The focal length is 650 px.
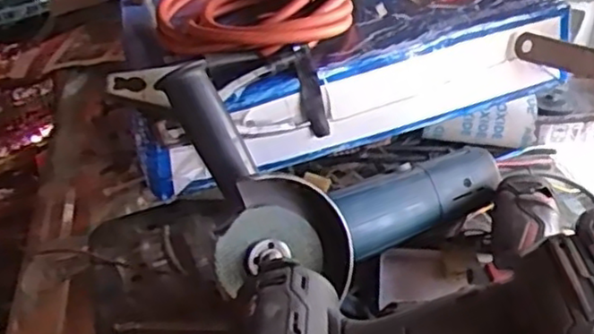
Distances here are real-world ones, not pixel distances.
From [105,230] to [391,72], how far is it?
0.952ft

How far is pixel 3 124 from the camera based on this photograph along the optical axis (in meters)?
1.218

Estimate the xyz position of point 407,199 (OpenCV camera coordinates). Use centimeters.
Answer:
(9.2, 2.7, 53.6)

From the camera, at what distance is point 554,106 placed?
179.3 centimetres

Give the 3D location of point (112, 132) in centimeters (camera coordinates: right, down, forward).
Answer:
(-20.6, -4.0, 76.8)

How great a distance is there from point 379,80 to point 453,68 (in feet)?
0.249

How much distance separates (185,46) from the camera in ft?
2.047

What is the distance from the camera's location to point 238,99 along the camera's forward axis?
1.834 feet

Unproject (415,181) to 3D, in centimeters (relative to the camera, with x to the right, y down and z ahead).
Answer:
(9.9, 1.2, 53.9)

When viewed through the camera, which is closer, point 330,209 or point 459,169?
point 330,209

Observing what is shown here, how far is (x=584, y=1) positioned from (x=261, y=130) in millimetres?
1518

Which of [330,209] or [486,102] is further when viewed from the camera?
[486,102]

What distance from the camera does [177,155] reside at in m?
0.578

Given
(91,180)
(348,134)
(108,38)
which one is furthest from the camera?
(108,38)

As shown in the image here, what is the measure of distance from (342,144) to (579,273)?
0.991 ft

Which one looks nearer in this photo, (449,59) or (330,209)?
(330,209)

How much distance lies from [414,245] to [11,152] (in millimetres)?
911

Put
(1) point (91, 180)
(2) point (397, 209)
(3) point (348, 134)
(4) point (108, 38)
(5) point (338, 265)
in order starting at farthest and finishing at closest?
(4) point (108, 38) → (1) point (91, 180) → (3) point (348, 134) → (2) point (397, 209) → (5) point (338, 265)

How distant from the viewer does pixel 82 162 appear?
29.50 inches

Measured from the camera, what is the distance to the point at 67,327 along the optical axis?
52.1 cm

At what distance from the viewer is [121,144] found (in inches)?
29.94

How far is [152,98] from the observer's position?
54.3 centimetres

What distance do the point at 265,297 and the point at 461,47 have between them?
315 mm
